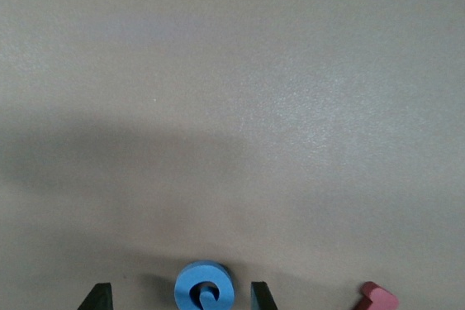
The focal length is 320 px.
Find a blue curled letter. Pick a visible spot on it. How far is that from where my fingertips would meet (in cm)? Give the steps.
Where the fingertips would meet: at (181, 293), depth ≈ 16.4 cm
Blue curled letter: at (204, 290), depth ≈ 16.8 cm
Ahead = object depth − fingertip depth = 16.8 − 16.4 = 0.4 cm
Right of the fingertips ≈ 1.2 cm
Down from the fingertips ≈ 0.0 cm
Total distance = √(ahead² + right² + down²) = √(0.4² + 1.2² + 0.0²) = 1.3 cm
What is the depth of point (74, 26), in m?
0.16
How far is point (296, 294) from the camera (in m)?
0.18
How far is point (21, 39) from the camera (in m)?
0.16
